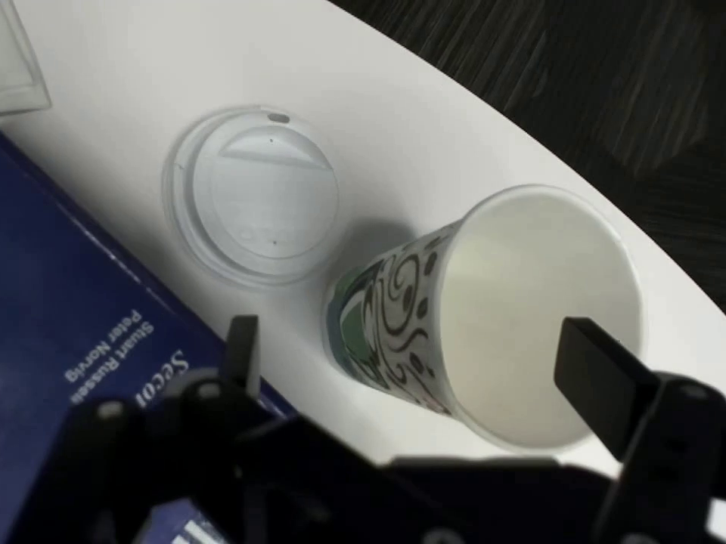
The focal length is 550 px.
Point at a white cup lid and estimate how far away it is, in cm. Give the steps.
Location: (252, 176)
Opposite edges: (245, 108), (258, 286)
Size in the image = √((258 - 245)² + (286 - 108)²) = 178 px
Real size ≈ 8.1 cm
Distance from the camera = focal length · real size / size in the image = 550 · 8.1 / 178 = 25.0 cm
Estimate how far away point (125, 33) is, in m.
0.241
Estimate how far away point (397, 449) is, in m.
0.280
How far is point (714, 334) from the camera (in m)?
0.376
